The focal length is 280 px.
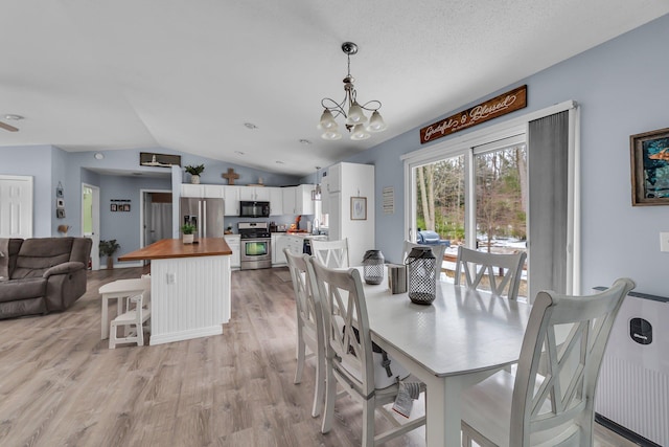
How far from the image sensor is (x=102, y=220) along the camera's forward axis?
6.85 meters

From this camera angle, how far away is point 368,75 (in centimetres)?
248

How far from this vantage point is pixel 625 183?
67.7 inches

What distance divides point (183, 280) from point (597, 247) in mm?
3438

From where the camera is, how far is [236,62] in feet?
8.61

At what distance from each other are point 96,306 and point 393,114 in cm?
467

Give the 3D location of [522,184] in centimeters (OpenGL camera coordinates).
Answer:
(163, 34, -244)

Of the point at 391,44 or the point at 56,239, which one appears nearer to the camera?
the point at 391,44

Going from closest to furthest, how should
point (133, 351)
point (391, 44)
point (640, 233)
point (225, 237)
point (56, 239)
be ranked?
point (640, 233), point (391, 44), point (133, 351), point (56, 239), point (225, 237)

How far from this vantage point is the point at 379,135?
3969 mm

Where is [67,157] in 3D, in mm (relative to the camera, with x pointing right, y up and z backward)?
(-5288, 1304, -5582)

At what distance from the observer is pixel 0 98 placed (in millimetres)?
3398

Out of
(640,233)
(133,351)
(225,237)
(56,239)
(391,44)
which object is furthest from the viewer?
(225,237)

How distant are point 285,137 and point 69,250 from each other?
11.4ft

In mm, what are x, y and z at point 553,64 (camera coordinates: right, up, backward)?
(1611, 1169, -2074)

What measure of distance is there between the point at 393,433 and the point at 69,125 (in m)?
5.87

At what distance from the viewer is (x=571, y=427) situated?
1.02m

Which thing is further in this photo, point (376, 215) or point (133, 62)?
point (376, 215)

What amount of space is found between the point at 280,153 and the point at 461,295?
4732 millimetres

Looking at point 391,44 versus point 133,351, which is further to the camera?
point 133,351

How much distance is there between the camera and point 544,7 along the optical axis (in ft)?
5.16

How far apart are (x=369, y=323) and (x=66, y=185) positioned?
6.98 metres

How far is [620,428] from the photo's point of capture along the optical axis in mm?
1579
